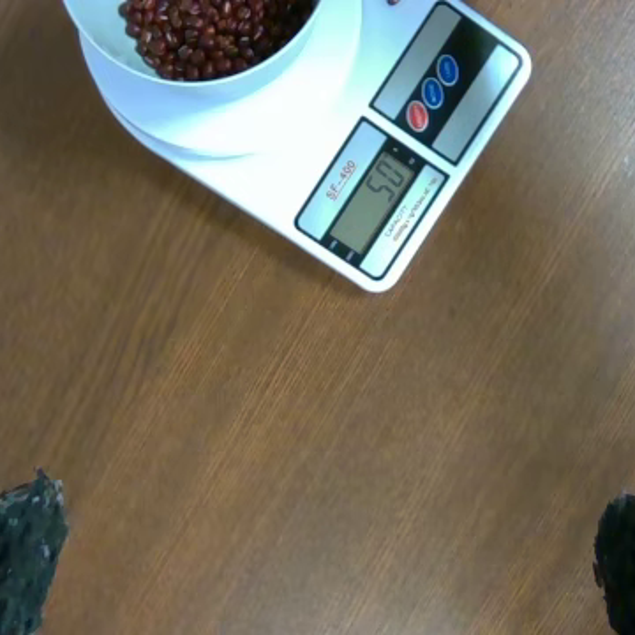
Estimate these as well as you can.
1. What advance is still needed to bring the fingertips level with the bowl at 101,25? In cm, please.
20.9 centimeters
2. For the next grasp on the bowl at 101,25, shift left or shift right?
left
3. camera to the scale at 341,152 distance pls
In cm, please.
29.6 centimeters
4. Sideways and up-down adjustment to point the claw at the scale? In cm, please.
right: 0.1 centimeters / up: 1.9 centimeters
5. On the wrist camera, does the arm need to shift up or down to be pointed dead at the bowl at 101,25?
up
